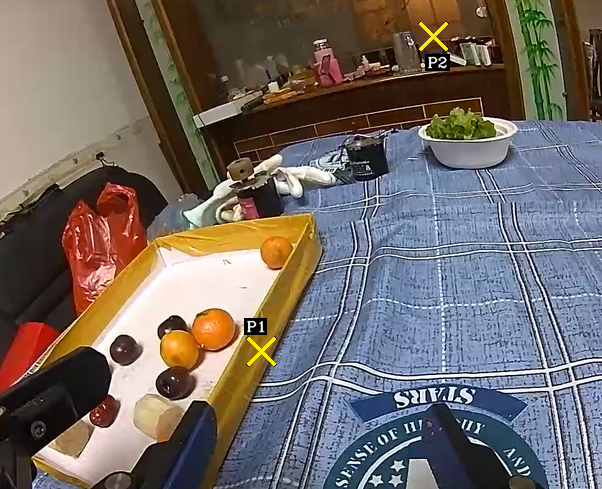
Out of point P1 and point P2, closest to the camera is point P1.
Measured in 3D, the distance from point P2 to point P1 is 135 cm.
